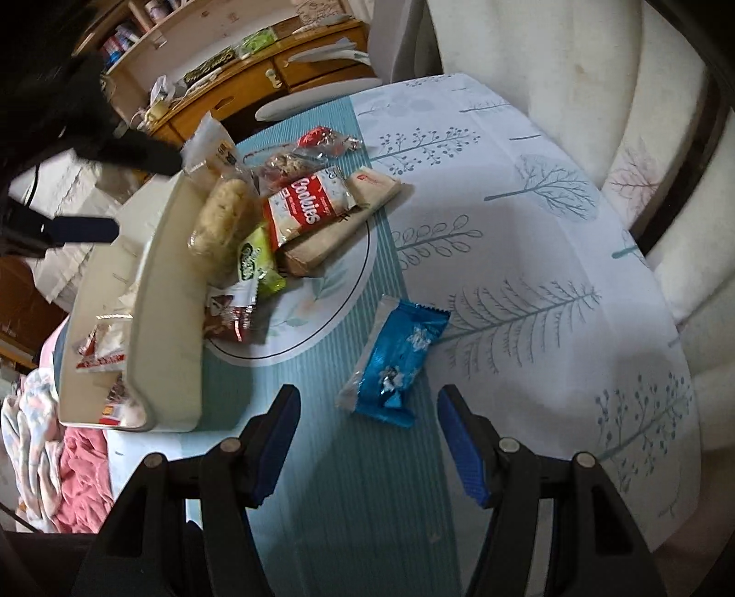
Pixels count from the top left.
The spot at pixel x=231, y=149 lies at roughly two hundred fifty-nine millimetres from the camera.
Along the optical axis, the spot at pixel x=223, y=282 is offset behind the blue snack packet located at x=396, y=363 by eighty-six millimetres.
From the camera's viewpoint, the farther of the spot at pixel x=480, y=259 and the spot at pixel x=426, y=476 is the spot at pixel x=480, y=259.
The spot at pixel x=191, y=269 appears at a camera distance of two hundred thirty-three millimetres.
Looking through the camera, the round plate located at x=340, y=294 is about two hundred eighteen millimetres away.
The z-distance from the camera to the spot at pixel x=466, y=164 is two hundred forty millimetres.
